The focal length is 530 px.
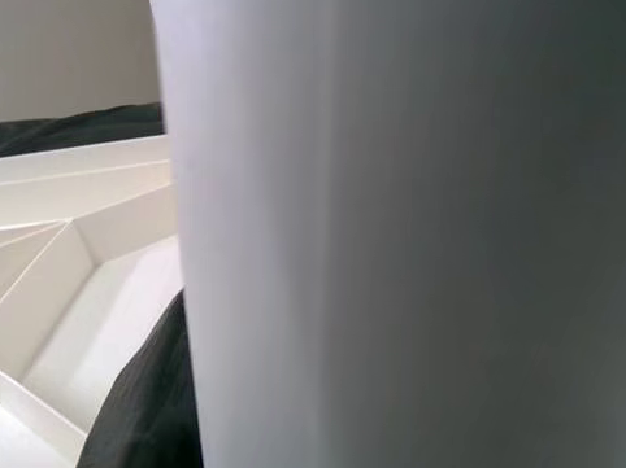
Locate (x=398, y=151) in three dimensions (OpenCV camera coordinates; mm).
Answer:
(8, -7, 47)

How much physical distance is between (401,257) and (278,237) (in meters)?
0.013

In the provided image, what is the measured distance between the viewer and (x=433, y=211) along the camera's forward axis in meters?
0.048

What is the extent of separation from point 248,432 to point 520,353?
0.032m

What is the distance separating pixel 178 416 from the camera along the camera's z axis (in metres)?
0.064

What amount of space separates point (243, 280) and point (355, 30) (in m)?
0.029

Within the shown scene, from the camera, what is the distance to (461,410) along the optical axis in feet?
0.183

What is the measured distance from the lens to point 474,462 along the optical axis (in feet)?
0.194

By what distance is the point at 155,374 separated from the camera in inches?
2.70

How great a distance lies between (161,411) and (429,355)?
3.3 cm

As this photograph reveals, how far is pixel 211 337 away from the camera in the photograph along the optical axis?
6.3cm

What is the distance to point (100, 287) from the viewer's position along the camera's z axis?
37.3 centimetres

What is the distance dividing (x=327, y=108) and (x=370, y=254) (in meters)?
0.015

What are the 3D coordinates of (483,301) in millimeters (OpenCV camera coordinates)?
(16, 6, 51)

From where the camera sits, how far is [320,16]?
4.6 centimetres

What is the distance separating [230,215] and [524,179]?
0.030 meters

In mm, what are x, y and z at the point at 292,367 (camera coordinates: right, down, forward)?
(-2, 14, 56)

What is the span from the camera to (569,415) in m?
0.058
